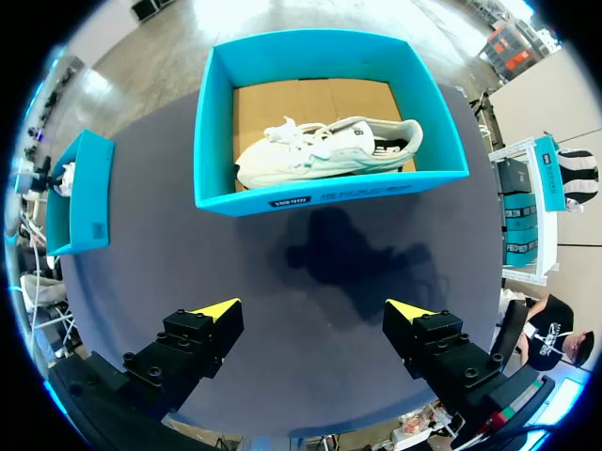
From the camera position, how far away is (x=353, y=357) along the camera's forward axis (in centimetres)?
34.6

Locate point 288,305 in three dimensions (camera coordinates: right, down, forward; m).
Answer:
(-0.047, 0.136, 0.339)

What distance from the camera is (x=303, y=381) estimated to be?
33.8 centimetres

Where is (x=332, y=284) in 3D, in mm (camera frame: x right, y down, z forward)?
(33, 95, 345)

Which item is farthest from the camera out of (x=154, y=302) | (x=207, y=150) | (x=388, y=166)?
(x=154, y=302)

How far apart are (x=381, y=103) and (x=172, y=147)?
18.40 inches

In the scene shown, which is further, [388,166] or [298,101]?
[298,101]

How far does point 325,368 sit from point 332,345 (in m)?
0.064

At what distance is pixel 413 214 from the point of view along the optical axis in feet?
1.169

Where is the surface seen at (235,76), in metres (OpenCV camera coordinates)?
(-0.160, -0.315, 0.288)

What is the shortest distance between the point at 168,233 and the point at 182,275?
90mm

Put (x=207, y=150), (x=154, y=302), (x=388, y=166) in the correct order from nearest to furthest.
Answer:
1. (x=207, y=150)
2. (x=388, y=166)
3. (x=154, y=302)

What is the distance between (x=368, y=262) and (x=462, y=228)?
252 millimetres

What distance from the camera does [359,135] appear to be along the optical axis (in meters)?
0.237

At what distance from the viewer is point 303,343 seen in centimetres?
34.0

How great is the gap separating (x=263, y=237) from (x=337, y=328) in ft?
0.720

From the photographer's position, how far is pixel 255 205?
0.828ft

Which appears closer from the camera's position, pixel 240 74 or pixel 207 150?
pixel 207 150

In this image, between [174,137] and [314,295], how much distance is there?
45.1 cm

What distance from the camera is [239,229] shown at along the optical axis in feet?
1.098

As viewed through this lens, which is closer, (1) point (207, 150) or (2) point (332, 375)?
(1) point (207, 150)

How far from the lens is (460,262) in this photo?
1.197 feet

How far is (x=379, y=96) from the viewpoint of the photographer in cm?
34.9
